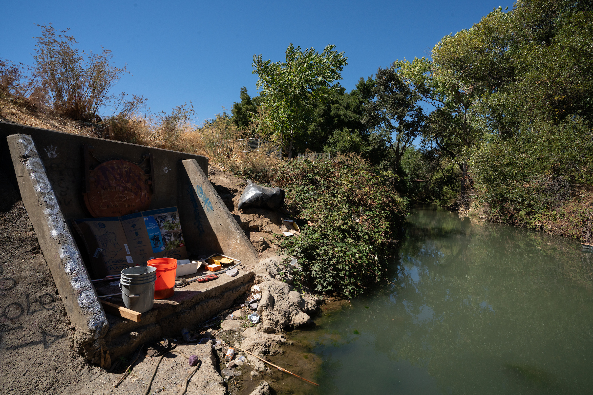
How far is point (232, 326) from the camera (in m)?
3.699
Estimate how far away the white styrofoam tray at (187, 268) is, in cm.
430.1
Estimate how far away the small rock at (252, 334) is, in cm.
354.3
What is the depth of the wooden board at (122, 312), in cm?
276.0
